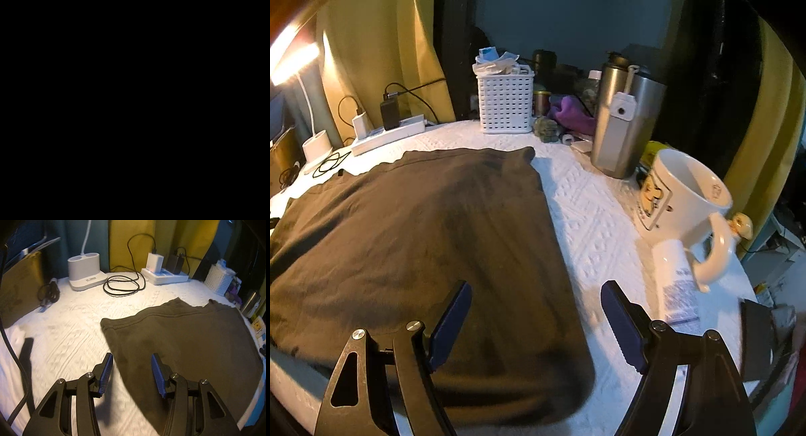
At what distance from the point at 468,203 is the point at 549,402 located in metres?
0.189

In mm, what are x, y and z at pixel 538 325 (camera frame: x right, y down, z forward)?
(2, 69, 136)

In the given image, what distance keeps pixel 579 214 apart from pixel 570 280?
81mm

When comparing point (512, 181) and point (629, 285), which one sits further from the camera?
point (512, 181)

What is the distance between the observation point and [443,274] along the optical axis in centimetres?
15.2

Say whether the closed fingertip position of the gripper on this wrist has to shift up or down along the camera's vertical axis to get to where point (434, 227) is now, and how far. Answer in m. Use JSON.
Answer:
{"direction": "up", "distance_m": 0.036}

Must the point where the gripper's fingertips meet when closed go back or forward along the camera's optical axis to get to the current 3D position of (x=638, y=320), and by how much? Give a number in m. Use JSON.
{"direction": "back", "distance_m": 0.055}

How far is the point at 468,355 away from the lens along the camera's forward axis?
113 mm

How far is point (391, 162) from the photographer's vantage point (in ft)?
0.880

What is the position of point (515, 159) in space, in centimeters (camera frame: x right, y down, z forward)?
(-2.6, -9.0, 26.3)

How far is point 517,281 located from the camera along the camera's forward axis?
0.515ft

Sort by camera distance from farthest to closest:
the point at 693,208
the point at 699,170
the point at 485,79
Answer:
1. the point at 485,79
2. the point at 699,170
3. the point at 693,208

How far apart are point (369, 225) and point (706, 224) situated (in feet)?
1.147

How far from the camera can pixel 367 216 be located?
0.617 feet

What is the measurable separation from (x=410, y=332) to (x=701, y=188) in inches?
11.24

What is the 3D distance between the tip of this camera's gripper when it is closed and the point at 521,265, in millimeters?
40

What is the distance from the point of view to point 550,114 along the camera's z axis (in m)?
0.354

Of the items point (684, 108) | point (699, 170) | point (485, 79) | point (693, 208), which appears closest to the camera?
point (693, 208)

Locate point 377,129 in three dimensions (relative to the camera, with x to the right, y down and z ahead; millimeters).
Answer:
(-378, -236, 342)

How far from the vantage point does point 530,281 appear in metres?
0.158

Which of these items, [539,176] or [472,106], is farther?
[472,106]

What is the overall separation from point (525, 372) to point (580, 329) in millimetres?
52

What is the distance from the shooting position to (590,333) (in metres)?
0.138

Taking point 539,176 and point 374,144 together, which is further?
point 374,144

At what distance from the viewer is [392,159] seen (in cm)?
29.4

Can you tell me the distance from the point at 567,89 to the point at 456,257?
598 millimetres

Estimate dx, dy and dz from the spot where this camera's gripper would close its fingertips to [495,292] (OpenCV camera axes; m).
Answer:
(-0.032, 0.013, 0.020)
